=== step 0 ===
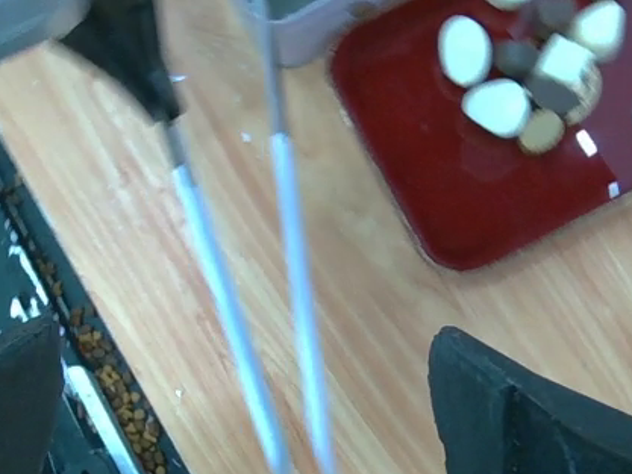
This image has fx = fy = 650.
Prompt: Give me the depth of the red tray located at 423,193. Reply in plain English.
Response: The camera is 397 millimetres from the red tray located at 423,193.

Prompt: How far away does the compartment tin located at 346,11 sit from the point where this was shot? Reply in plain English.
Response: About 384 millimetres.

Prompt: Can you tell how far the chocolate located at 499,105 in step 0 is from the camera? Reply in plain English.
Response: Depth: 383 millimetres.

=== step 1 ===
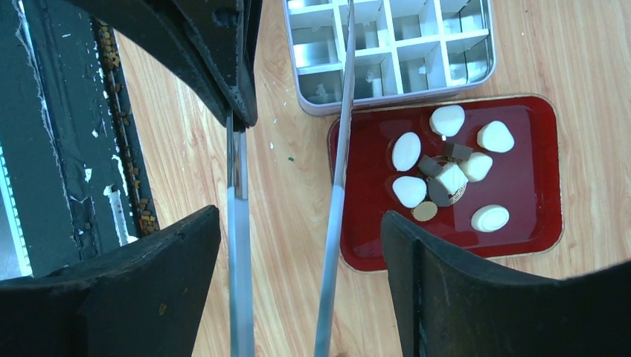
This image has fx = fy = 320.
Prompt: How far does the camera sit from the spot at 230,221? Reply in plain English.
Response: About 130 millimetres from the camera.

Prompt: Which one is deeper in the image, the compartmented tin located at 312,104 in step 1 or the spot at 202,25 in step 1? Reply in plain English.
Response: The compartmented tin located at 312,104 in step 1 is further.

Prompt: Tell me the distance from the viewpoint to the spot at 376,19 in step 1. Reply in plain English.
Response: That's 320 millimetres.

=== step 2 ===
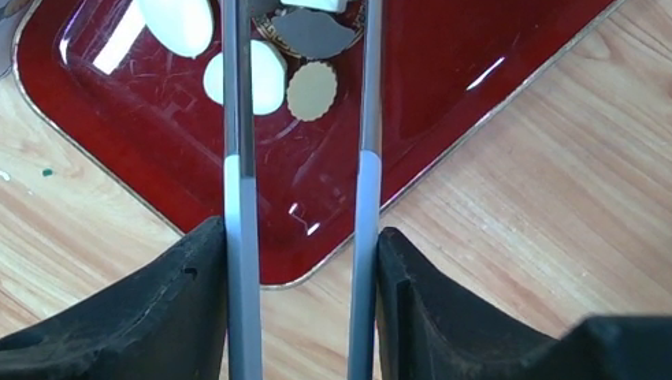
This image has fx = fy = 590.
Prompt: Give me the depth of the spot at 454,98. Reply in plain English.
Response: Close to 249 millimetres.

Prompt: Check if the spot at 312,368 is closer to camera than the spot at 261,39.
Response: no

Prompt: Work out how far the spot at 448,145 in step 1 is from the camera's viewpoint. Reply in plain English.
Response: The camera is 335 millimetres from the spot at 448,145 in step 1.

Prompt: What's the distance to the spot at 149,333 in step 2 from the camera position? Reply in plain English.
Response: Roughly 80 millimetres.

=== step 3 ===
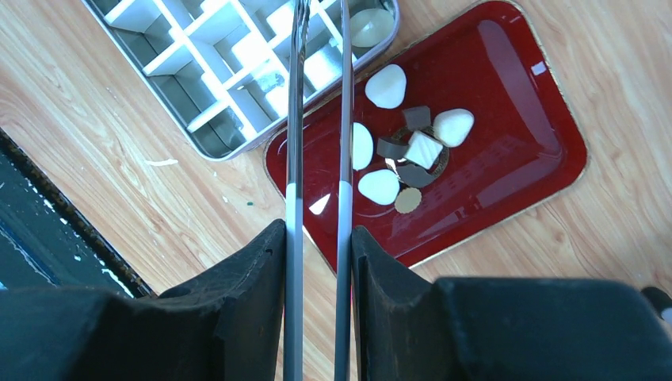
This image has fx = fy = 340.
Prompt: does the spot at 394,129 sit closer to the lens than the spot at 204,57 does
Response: no

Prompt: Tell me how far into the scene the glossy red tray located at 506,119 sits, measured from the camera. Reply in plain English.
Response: It's 287 millimetres away.

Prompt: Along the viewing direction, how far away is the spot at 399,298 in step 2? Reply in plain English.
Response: Roughly 95 millimetres from the viewpoint.

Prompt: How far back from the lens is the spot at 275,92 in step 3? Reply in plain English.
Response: That's 298 millimetres.

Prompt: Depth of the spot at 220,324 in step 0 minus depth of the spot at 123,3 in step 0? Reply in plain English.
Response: About 163 millimetres further away.

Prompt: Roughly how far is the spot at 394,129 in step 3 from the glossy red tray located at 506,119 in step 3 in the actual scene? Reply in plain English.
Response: It comes to 95 millimetres.

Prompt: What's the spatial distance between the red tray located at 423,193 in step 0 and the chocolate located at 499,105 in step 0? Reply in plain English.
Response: The distance is about 65 millimetres.

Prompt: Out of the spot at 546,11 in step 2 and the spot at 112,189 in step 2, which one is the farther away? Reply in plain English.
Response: The spot at 112,189 in step 2 sits farther back.

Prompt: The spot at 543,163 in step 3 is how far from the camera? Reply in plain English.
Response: Estimated at 293 millimetres.

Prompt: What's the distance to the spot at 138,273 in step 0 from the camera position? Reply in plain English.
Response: The spot at 138,273 in step 0 sits about 403 millimetres away.

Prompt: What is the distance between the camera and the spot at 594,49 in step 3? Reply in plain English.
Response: Estimated at 269 millimetres.

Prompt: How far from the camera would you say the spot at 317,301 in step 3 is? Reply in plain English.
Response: I'd say 352 millimetres.

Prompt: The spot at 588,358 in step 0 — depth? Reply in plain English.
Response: Looks like 378 millimetres.

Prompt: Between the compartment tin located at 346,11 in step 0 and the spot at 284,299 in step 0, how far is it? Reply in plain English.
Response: Approximately 173 millimetres.

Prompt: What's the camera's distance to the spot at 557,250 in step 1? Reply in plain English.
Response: Roughly 355 millimetres.

